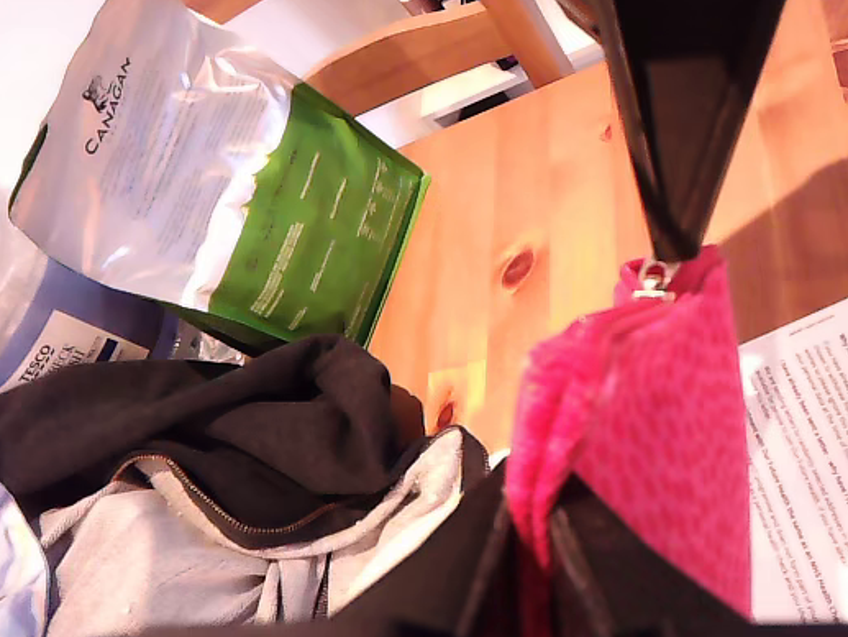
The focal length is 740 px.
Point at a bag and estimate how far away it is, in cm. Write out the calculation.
Pixel: (192, 179)
Edge pixels: (67, 72), (405, 241)
Apparent size = sqrt((405 - 67)^2 + (241 - 72)^2) = 378 px
Real size: about 24.2 cm
Distance = focal length * real size / apparent size = 740 * 24.2 / 378 = 47.4 cm
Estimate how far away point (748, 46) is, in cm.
16.9
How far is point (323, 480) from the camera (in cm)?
43.6
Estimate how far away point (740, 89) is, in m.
0.17
